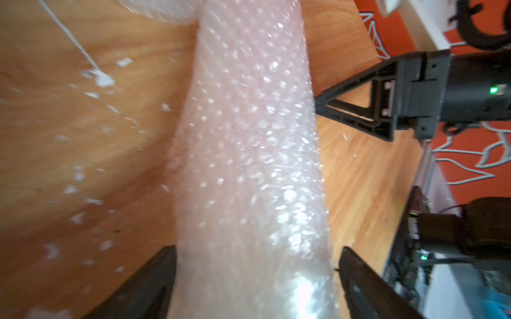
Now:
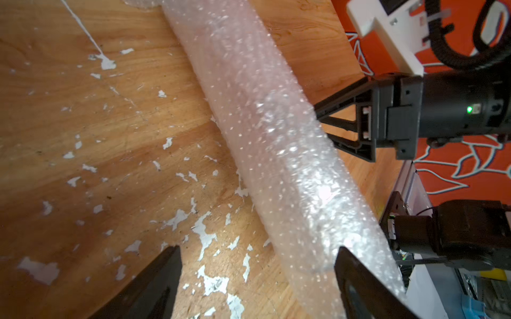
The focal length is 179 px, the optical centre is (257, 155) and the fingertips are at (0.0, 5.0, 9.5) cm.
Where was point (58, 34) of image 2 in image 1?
[47, 51]
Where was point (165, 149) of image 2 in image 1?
[173, 169]
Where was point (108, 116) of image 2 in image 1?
[109, 140]
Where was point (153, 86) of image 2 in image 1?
[155, 99]
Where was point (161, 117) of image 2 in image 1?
[167, 134]
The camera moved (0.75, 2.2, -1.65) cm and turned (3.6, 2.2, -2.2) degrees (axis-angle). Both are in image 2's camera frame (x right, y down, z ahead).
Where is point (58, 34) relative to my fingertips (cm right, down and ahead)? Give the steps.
In image 1: (47, 51)
Lens distortion: small, but non-square pixels can throw off triangulation
Depth by eye ≈ 13.2 cm
Right of the camera ≈ -14.8 cm
Down from the camera ≈ -8.4 cm
From the fingertips = (right, down, depth) − fingertips = (-14.8, -8.4, 13.2) − (0.0, 5.0, 9.5) = (-14.8, -13.4, 3.7) cm
Is that point where the fingertips would close? no
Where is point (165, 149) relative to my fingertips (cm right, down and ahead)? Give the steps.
In image 1: (173, 169)
Lens distortion: small
Without the rotation = (173, 169) rotated by (-3.6, -2.2, 2.2) degrees = (163, 177)
Shift in y = 177 − 149 = 28 px
Pixels from centre = 177 − 155 = 22 px
Depth = (focal length × move down − pixels from centre × move ahead) / shift = (179 × 2.2 − 22 × (-1.65)) / 28 = (393.8 − (-36.3)) / 28 = 430.1 / 28 = 15.4 cm
Right of the camera = (x − centre x) × depth / focal length = (165 − 257) × 15.4 / 179 = -7.9 cm
Down from the camera = (y − centre y) × depth / focal length = (149 − 155) × 15.4 / 179 = -0.5 cm
From the fingertips = (right, down, depth) − fingertips = (-7.9, -0.5, 15.4) − (0.0, 5.0, 9.5) = (-7.9, -5.5, 5.9) cm
Is that point where the fingertips would close? no
